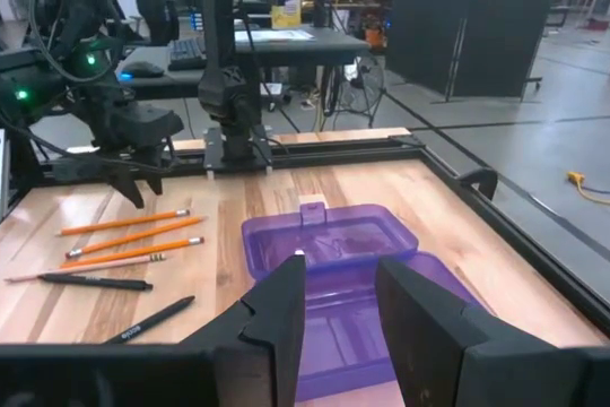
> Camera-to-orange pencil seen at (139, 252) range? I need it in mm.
484 mm
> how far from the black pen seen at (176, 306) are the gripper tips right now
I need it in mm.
344 mm
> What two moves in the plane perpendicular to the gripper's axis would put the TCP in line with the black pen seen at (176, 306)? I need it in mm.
Left 156 mm, down 189 mm
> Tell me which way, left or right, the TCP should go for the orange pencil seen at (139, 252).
Left
